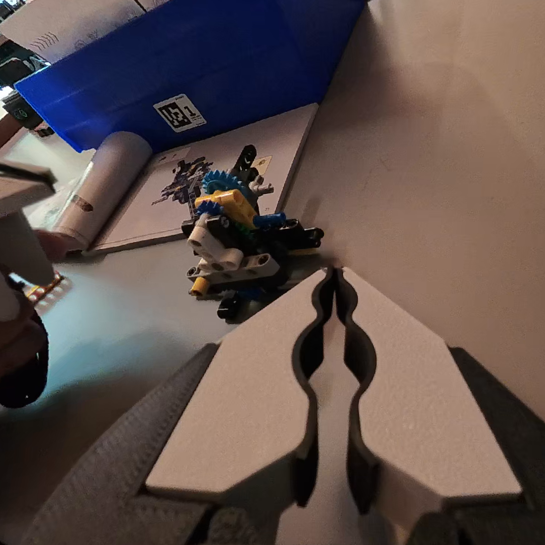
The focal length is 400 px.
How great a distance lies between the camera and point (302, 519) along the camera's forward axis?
138 mm

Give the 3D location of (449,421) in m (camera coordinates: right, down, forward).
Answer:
(0.034, 0.029, 0.069)

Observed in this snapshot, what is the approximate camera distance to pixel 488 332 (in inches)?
5.60

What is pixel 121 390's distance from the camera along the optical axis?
23.7 centimetres

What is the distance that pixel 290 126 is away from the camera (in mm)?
329

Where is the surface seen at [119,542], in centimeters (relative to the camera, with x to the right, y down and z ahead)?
(-2.1, 3.9, 5.9)

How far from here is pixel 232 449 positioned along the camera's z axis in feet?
0.229

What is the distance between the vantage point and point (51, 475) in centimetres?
22.3

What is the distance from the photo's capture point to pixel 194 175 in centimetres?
36.1

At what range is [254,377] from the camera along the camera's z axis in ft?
0.281

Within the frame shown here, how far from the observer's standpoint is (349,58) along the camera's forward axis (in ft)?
1.188
